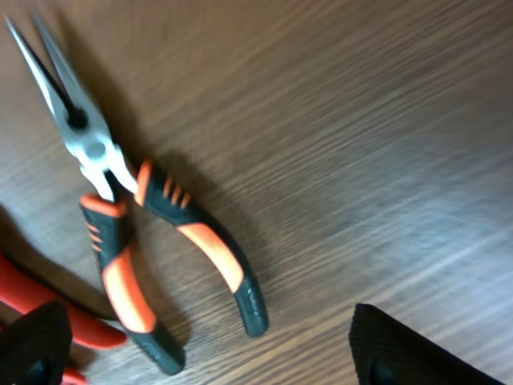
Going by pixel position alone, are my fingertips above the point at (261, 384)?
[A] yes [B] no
[A] yes
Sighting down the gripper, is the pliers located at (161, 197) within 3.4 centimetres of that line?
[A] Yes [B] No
[A] Yes
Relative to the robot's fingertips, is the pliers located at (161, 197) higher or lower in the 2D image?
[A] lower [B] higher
[B] higher
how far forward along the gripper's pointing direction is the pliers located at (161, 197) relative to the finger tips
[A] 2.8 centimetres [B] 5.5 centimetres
[B] 5.5 centimetres
